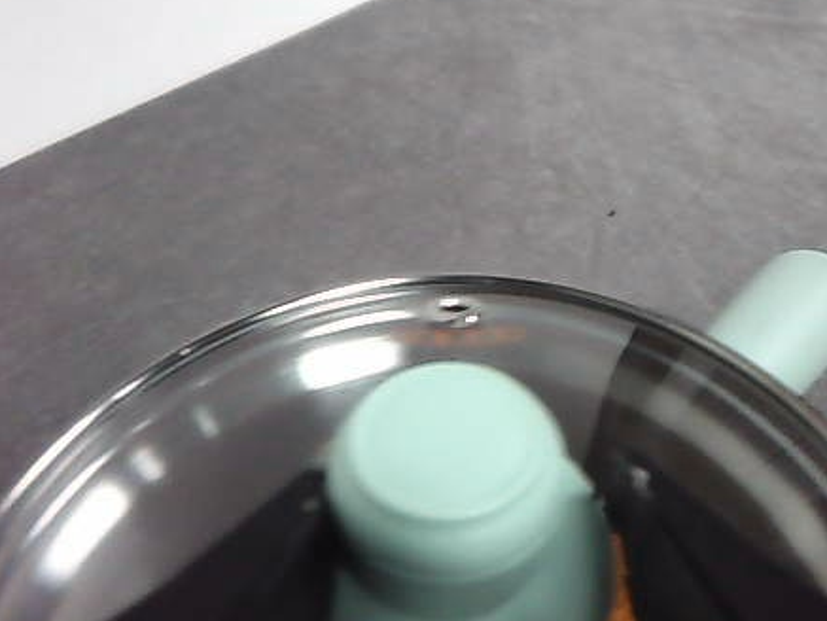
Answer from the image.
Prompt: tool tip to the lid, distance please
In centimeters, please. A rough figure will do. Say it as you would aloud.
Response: eight centimetres

